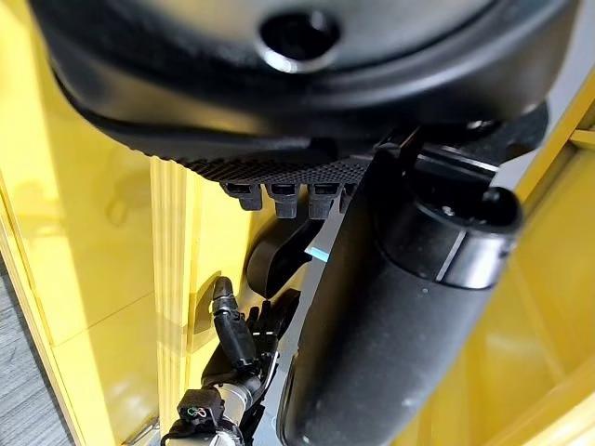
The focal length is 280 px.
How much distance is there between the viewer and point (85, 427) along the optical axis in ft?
2.84

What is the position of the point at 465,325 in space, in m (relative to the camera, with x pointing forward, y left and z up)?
(0.073, -0.039, -0.023)

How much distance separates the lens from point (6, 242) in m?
0.50

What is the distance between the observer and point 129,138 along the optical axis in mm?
62

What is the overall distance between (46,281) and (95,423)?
62.3 centimetres

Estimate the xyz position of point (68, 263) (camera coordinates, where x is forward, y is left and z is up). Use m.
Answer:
(0.597, 0.515, -0.059)

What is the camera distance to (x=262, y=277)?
0.45 m

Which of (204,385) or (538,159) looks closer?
(204,385)

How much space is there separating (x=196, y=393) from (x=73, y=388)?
2.336 ft

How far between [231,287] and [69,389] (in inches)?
28.35

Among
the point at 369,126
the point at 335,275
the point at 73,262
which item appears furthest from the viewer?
the point at 73,262

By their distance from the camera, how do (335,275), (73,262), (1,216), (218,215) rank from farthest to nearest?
(73,262), (1,216), (218,215), (335,275)

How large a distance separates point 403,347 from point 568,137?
63.4 centimetres

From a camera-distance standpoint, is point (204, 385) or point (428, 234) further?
point (204, 385)

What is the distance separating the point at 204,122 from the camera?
0.06 meters

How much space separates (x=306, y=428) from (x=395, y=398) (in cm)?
3.6

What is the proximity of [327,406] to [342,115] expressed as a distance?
87 millimetres

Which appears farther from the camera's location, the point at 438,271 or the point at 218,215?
the point at 218,215

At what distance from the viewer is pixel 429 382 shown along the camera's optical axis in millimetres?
83

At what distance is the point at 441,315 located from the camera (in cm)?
7.0

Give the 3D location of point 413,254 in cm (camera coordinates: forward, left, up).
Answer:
(6.5, -2.3, -0.4)

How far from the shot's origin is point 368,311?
7.6 cm

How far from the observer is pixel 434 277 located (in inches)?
2.58
